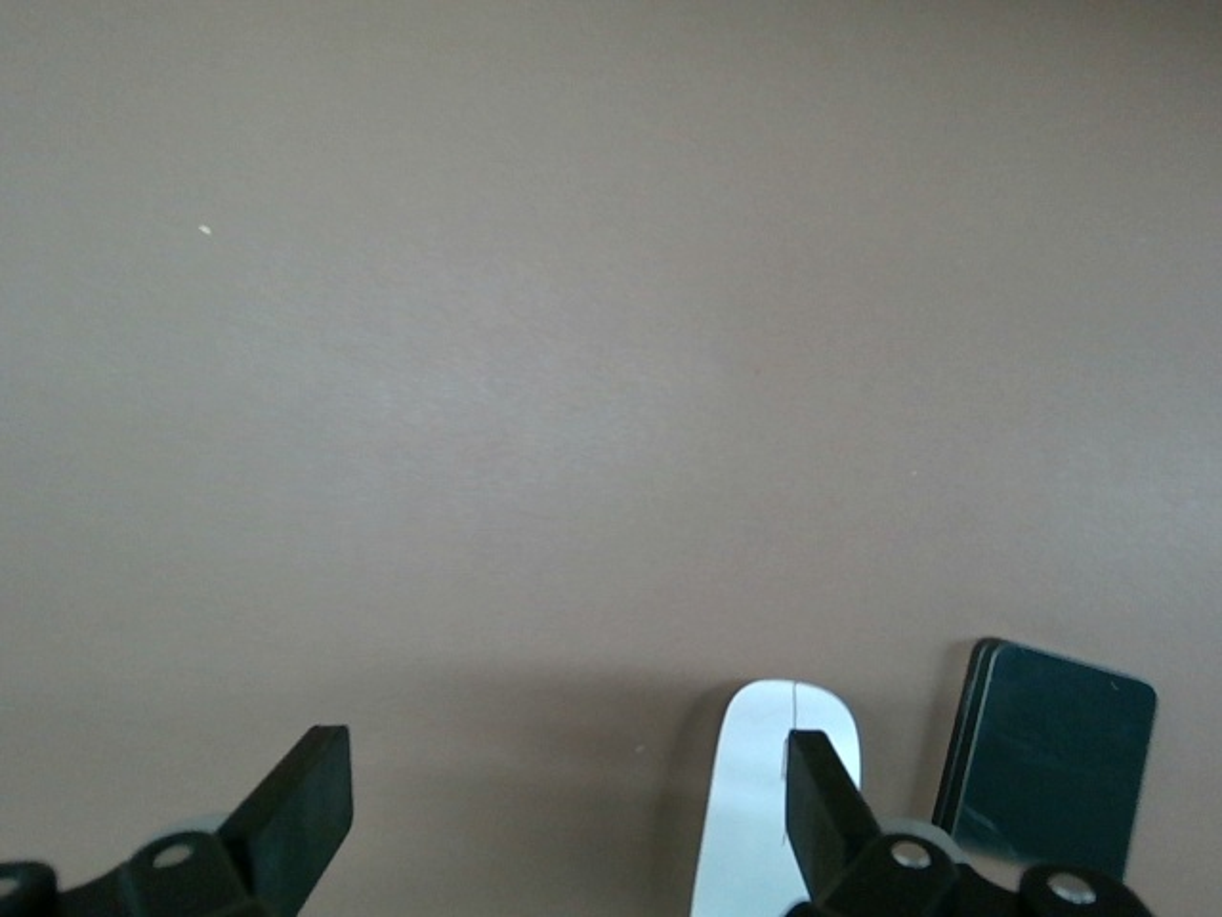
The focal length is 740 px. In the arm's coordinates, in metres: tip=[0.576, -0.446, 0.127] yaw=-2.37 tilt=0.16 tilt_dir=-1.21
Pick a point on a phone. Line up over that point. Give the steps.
Phone: pixel (1051, 772)
Going straight down, the gripper lands at: (572, 640)
Offset right in the picture ≈ 0.193 m
Offset up in the picture ≈ -0.058 m
Picture right, in the arm's axes = (cos(yaw), sin(yaw)) = (cos(-2.37), sin(-2.37)) = (-0.717, -0.697)
Picture up, in the arm's axes = (-sin(yaw), cos(yaw)) = (0.697, -0.717)
Move = offset right × picture right + offset up × picture up = 0.193 × (-0.717, -0.697) + (-0.058) × (0.697, -0.717) = (-0.179, -0.093) m
Goal = tip + move = (0.576, -0.446) + (-0.179, -0.093) = (0.397, -0.539) m
Length of the move = √((-0.179)² + (-0.093)²) = 0.202 m
Lined up to begin with (within 0.02 m)? 0.202 ≥ 0.02, so no
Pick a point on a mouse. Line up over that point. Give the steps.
Mouse: pixel (757, 805)
Going straight down, the gripper lands at: (572, 640)
Offset right in the picture ≈ 0.069 m
Offset up in the picture ≈ -0.060 m
Picture right, in the arm's axes = (cos(yaw), sin(yaw)) = (cos(-2.37), sin(-2.37)) = (-0.717, -0.697)
Picture up, in the arm's axes = (-sin(yaw), cos(yaw)) = (0.697, -0.717)
Move = offset right × picture right + offset up × picture up = 0.069 × (-0.717, -0.697) + (-0.060) × (0.697, -0.717) = (-0.091, -0.005) m
Goal = tip + move = (0.576, -0.446) + (-0.091, -0.005) = (0.485, -0.451) m
Length of the move = √((-0.091)² + (-0.005)²) = 0.091 m
Lined up to begin with (within 0.02 m)? 0.091 ≥ 0.02, so no
